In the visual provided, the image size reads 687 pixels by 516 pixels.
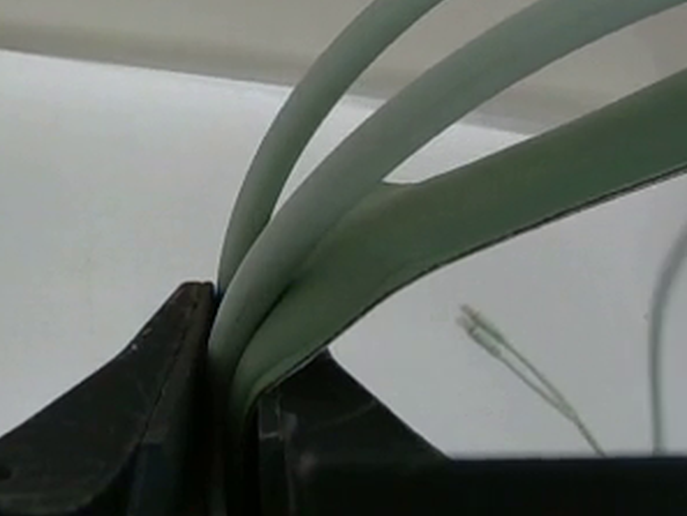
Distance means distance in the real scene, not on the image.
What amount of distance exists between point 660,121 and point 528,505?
7.2 cm

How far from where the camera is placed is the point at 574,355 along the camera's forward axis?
0.847 meters

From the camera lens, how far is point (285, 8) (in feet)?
2.320

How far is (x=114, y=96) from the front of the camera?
0.707m

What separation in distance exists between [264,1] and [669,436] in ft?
1.779

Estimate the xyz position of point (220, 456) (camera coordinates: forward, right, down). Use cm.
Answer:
(11.6, -1.6, 2.5)

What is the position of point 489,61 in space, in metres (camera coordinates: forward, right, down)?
(0.117, 0.019, -0.026)

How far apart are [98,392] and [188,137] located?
64.9cm

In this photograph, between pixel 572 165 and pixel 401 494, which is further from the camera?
pixel 572 165

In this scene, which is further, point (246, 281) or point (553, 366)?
point (553, 366)

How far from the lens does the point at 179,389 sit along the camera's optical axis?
97mm

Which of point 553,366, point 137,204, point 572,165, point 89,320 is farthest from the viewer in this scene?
point 553,366

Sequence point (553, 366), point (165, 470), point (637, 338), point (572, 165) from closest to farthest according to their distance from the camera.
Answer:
point (165, 470) < point (572, 165) < point (553, 366) < point (637, 338)

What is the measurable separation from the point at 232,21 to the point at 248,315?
0.639 metres

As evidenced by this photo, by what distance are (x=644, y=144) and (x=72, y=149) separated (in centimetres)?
62.6

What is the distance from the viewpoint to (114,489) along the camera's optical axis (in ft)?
0.223

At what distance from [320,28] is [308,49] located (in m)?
0.031

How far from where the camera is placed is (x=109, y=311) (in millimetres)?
640

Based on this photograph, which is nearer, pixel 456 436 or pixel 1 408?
pixel 1 408

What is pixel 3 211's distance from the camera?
0.627 metres

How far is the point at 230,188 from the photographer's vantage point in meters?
0.729

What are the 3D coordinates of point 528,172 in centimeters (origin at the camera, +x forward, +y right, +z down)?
(10.0, 2.0, -0.9)

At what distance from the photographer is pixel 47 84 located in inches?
26.78
